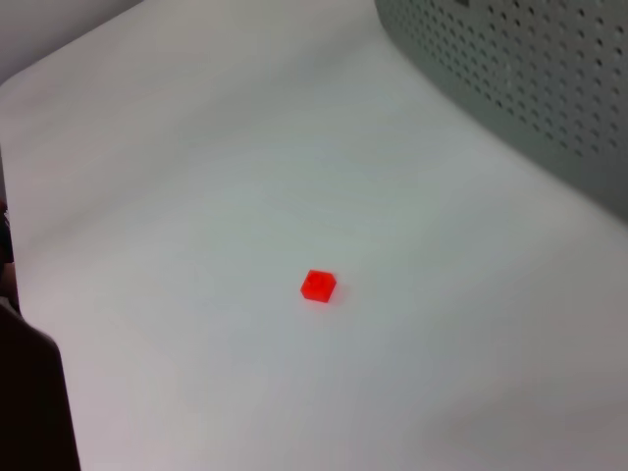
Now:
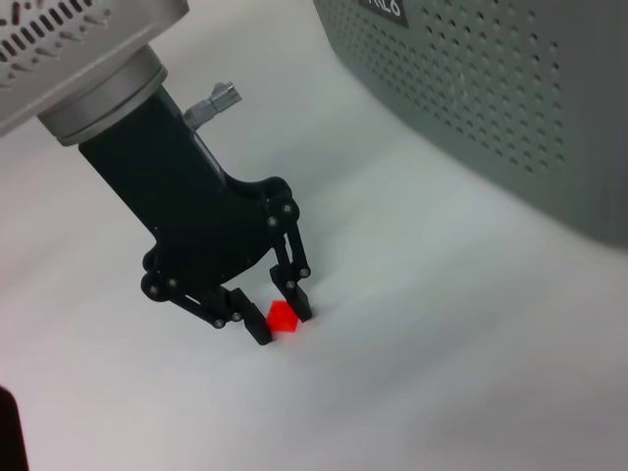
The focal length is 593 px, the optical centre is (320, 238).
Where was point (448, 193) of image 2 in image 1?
[492, 173]
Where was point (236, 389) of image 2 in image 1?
[277, 346]
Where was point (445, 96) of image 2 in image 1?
[499, 75]
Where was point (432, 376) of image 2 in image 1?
[468, 346]
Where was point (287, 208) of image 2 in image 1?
moved
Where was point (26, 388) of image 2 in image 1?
[73, 333]
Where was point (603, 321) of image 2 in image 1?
out of view
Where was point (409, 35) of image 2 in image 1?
[468, 14]
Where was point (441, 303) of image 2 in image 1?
[480, 278]
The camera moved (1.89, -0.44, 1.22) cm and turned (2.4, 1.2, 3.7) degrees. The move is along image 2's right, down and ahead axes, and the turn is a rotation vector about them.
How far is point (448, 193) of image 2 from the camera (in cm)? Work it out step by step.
In image 1: (492, 173)
Lens distortion: small
Without the rotation = (492, 173) rotated by (-2.4, -1.2, -3.7) degrees = (474, 188)
Disparity in x = 474 - 448 = 26 px
Pixels from centre = 474 - 320 = 154 px
Depth = (focal length * move right - pixels from centre * move ahead) / disparity = (593 * 1.89 - 154 * 1.22) / 26 = (1120.77 - 187.88) / 26 = 932.89 / 26 = 35.9 cm
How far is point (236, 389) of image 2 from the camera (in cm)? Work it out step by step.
In image 1: (277, 346)
Lens distortion: small
Without the rotation = (277, 346) rotated by (-2.4, -1.2, -3.7) degrees = (272, 375)
Disparity in x = 272 - 236 = 36 px
Pixels from centre = 272 - 320 = -48 px
Depth = (focal length * move right - pixels from centre * move ahead) / disparity = (593 * 1.89 - (-48) * 1.22) / 36 = (1120.77 - (-58.56)) / 36 = 1179.33 / 36 = 32.8 cm
